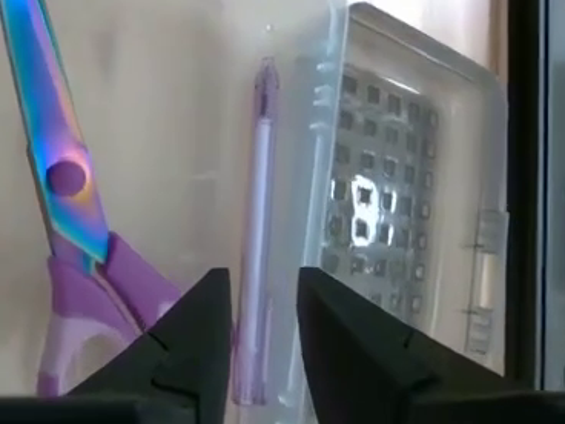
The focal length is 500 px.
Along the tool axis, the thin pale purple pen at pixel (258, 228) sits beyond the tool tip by 83 mm.
